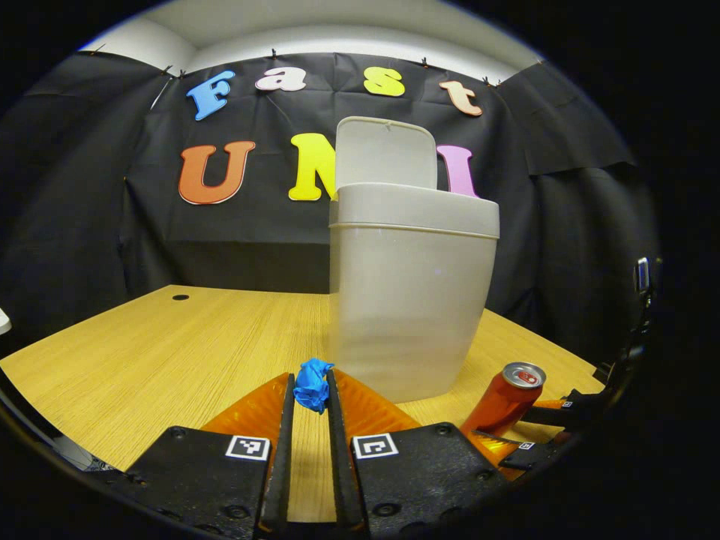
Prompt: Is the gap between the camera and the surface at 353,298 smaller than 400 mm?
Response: yes

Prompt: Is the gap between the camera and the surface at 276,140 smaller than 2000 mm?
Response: yes

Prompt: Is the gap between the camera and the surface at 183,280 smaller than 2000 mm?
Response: yes

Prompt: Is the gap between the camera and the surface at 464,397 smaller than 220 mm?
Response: no

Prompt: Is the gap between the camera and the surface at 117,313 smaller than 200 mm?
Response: no

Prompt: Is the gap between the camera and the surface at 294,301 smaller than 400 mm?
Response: no

